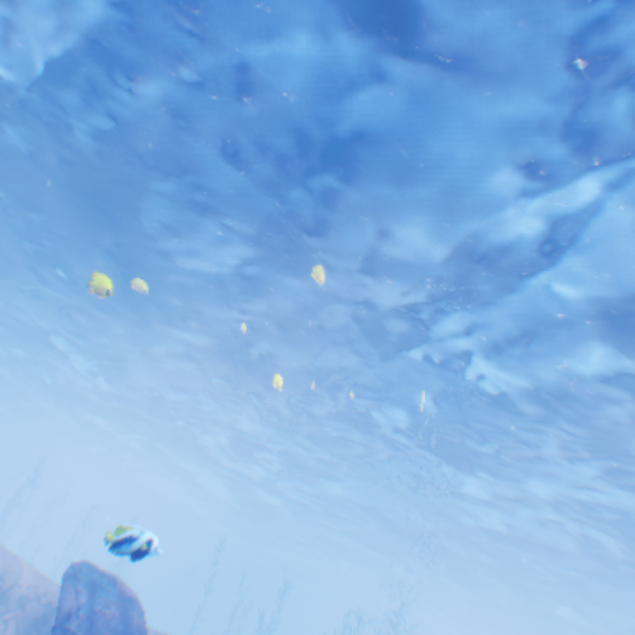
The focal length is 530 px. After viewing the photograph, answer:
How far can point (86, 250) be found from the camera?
64.2 feet

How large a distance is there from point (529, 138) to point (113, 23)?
8772 mm

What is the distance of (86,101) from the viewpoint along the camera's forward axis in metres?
12.5

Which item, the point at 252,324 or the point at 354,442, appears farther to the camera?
the point at 354,442

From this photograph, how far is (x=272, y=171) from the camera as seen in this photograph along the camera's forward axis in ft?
41.5

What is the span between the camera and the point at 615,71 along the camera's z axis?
8.29 m

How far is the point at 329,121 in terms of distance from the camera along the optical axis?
1079cm

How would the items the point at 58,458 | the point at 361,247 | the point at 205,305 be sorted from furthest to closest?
the point at 58,458 > the point at 205,305 > the point at 361,247

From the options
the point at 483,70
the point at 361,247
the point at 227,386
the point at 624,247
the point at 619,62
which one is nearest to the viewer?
the point at 619,62

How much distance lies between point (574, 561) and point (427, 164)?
2801 cm

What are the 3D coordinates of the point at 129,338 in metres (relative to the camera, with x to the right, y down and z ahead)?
(-9.40, 0.92, 26.06)

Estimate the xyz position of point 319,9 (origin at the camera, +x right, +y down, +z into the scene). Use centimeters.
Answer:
(4, -545, 871)

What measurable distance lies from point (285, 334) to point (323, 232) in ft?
22.1

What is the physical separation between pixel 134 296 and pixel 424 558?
110ft

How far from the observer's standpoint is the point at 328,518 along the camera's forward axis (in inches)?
1774

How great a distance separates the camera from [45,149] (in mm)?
14863

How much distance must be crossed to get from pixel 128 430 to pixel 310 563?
37.6 metres

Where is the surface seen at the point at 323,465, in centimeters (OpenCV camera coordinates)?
(19, 849, 3286)

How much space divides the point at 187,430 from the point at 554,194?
3187cm

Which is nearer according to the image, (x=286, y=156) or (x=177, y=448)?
(x=286, y=156)

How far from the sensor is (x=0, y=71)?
12562mm

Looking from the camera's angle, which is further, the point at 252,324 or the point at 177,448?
the point at 177,448

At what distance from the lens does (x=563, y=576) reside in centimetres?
3452
